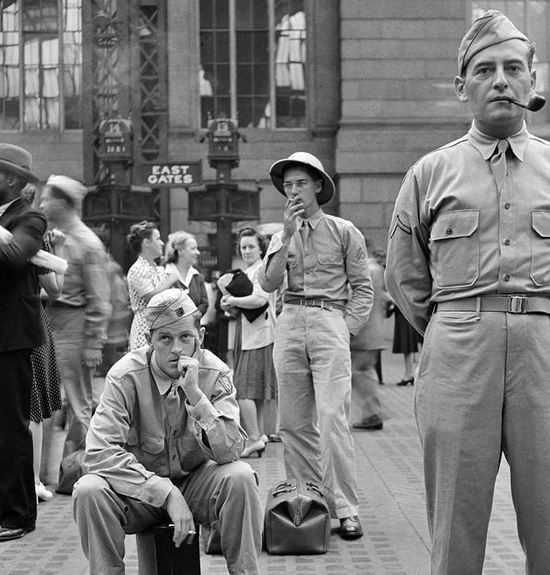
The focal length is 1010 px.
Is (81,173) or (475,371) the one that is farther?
(81,173)

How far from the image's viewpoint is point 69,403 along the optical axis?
7.60 metres

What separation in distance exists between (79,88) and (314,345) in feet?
50.3

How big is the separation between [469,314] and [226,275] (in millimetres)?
6468

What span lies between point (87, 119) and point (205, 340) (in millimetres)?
8768

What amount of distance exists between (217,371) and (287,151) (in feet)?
55.6

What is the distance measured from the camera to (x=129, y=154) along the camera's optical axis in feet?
58.3

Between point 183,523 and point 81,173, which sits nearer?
point 183,523

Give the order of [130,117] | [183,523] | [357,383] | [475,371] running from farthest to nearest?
1. [130,117]
2. [357,383]
3. [183,523]
4. [475,371]

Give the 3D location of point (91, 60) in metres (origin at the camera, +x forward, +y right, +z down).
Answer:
(19.22, -3.45, -4.26)

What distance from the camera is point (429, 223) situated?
11.1ft

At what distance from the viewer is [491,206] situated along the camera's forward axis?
3.21 m

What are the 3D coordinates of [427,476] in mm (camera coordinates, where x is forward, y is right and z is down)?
(3315, 502, 626)

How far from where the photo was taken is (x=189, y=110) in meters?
20.7

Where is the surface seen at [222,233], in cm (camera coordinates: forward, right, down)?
(1484, -76, -79)

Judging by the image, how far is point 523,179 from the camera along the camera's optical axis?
3.24 metres

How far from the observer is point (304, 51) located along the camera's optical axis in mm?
21022

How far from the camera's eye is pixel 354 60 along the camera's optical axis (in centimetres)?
2037

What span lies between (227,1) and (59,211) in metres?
14.8

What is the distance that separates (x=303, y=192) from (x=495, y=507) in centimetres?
251

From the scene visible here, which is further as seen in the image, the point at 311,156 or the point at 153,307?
the point at 311,156

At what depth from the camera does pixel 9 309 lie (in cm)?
606

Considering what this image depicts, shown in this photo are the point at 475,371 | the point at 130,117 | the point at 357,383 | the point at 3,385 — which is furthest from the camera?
the point at 130,117
